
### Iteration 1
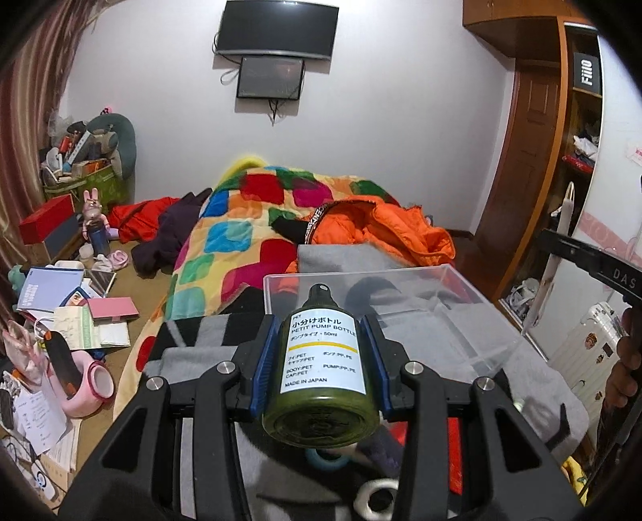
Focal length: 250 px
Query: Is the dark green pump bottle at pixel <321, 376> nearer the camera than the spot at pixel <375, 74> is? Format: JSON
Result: {"answer": true}
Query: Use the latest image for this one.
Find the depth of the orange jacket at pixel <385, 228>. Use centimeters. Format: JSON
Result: {"answer_cm": 54.4}

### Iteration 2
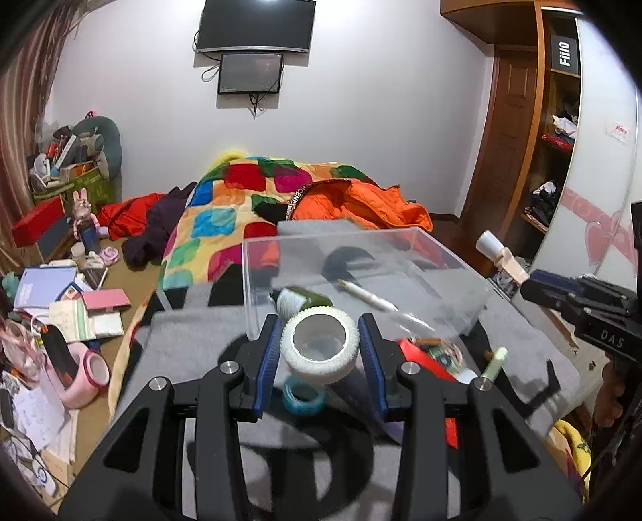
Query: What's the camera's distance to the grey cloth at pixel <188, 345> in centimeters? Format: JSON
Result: {"answer_cm": 22.4}
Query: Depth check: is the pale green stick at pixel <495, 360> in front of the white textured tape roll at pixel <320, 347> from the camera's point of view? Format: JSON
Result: {"answer": false}

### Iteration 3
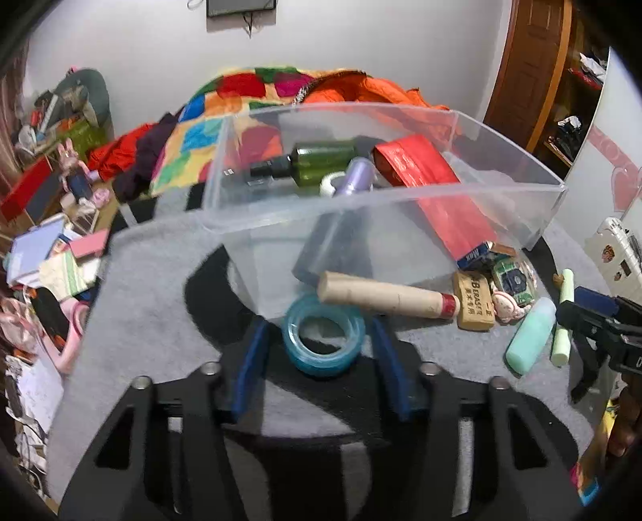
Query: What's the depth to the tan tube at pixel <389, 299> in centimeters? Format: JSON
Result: {"answer_cm": 11.4}
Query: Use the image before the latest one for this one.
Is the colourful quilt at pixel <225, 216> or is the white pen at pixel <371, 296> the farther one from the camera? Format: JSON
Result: {"answer": "colourful quilt"}
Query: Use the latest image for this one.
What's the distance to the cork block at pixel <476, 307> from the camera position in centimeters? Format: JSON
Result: {"answer_cm": 12.6}
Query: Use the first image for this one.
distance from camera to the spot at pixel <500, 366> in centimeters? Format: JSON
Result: {"answer_cm": 21.6}
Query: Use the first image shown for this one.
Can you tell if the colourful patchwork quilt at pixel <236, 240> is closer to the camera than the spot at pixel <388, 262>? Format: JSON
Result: {"answer": false}
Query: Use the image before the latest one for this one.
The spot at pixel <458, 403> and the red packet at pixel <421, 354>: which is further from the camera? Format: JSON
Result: {"answer": "red packet at pixel <421, 354>"}
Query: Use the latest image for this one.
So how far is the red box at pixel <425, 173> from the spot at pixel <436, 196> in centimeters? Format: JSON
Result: {"answer_cm": 11.4}
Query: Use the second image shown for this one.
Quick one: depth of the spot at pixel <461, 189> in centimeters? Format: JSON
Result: {"answer_cm": 223.2}
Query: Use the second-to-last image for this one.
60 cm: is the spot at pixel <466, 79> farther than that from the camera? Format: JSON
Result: {"answer": true}
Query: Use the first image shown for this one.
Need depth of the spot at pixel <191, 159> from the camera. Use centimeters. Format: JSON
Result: {"answer_cm": 143.4}
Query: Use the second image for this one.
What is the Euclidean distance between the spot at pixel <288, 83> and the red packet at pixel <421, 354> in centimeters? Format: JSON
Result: {"answer_cm": 173.1}
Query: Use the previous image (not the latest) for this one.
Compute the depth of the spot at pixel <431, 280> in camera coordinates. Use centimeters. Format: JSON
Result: {"answer_cm": 33.5}
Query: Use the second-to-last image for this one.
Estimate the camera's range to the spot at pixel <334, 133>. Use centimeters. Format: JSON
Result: {"answer_cm": 163.8}
